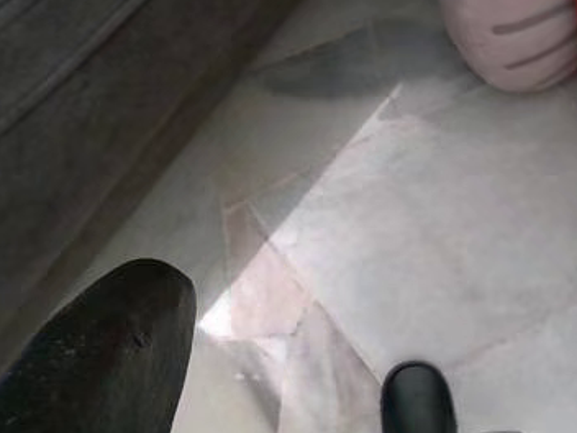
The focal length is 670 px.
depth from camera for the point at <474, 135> approximately 65 cm
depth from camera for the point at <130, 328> approximately 8 cm
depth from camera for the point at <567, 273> approximately 62 cm
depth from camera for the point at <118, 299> approximately 9 cm
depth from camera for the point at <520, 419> approximately 62 cm
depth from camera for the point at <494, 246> approximately 64 cm
